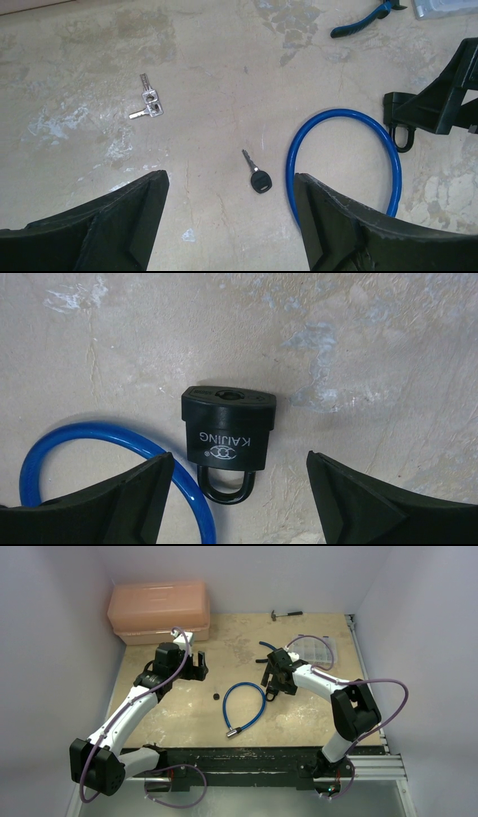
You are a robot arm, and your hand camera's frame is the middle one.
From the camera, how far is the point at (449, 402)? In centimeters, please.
Approximately 15.5 centimeters
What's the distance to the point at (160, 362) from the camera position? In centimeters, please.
Approximately 16.4 centimeters
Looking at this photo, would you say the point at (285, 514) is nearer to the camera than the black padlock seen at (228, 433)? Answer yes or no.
No
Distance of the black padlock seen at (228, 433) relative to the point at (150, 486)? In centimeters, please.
Approximately 5.3 centimeters
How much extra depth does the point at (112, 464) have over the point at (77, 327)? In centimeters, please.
Approximately 3.6 centimeters
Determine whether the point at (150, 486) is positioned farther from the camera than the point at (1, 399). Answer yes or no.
No
